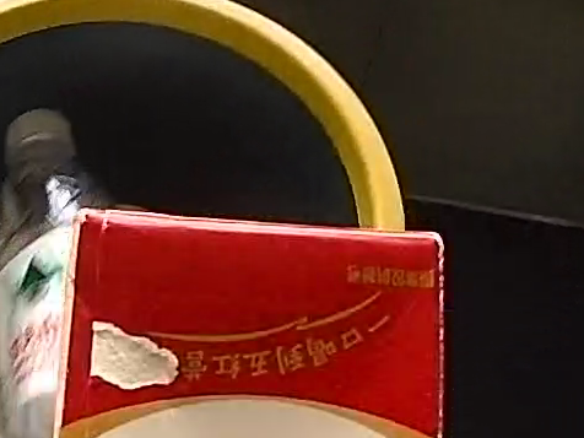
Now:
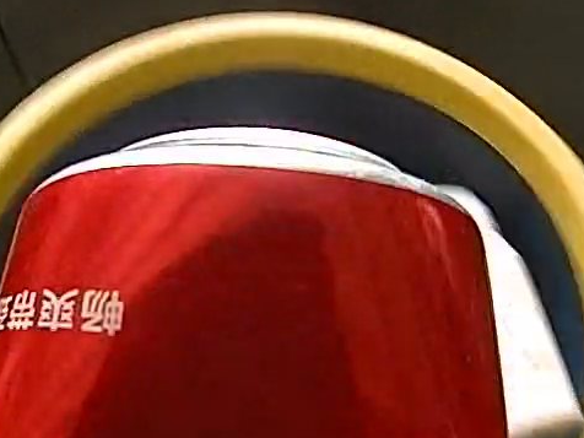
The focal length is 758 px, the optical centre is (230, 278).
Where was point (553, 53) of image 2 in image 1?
[479, 84]
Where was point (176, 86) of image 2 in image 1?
[71, 36]
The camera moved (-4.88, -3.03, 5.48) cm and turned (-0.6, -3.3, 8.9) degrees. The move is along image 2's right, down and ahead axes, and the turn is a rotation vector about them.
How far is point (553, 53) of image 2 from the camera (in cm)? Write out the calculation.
In image 1: (479, 84)
Lens distortion: too large to triangulate
Depth ≈ 65.9 cm
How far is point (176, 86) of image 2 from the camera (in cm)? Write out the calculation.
In image 1: (71, 36)
Lens distortion: too large to triangulate
Depth ≈ 26.6 cm
